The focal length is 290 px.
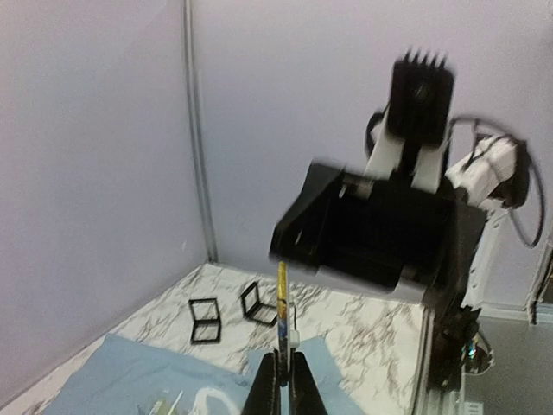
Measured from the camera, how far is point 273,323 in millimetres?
656

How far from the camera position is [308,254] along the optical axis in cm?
16.5

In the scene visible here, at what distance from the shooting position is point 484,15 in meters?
0.418

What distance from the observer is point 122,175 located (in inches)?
26.45

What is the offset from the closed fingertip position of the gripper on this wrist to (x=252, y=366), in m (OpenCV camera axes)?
(-0.060, 0.255, 0.439)

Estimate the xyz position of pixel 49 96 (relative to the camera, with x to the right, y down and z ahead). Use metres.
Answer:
(-0.503, -0.253, 0.458)

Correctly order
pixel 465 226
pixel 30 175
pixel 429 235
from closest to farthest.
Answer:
pixel 465 226 → pixel 429 235 → pixel 30 175

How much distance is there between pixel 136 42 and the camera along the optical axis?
628 millimetres

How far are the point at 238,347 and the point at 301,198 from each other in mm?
546

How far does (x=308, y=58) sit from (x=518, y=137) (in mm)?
528

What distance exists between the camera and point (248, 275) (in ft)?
2.878

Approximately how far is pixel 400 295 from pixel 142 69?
0.914 metres

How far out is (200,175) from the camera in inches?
36.21

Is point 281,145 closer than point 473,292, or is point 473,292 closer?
point 473,292

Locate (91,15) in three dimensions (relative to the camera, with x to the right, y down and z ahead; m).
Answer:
(-0.460, -0.475, 0.486)

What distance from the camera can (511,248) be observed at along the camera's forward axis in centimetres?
54.5

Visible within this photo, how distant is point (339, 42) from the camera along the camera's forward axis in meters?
0.601

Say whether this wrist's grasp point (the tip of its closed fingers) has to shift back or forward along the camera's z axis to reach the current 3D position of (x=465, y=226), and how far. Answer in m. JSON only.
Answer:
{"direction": "forward", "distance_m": 0.033}

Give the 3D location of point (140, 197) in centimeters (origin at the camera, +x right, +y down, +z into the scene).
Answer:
(-38.6, -4.3, 73.3)

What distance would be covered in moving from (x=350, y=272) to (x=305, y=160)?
0.596 metres

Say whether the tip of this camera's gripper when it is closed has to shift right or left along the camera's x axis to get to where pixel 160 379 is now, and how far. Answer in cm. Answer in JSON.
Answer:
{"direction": "left", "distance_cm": 24.7}

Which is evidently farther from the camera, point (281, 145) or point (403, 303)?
point (281, 145)

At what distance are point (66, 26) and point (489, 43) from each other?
935 millimetres

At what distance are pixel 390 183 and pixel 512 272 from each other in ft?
2.184

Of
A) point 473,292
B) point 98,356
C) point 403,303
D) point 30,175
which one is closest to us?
point 473,292

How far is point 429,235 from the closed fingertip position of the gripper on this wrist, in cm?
11.5
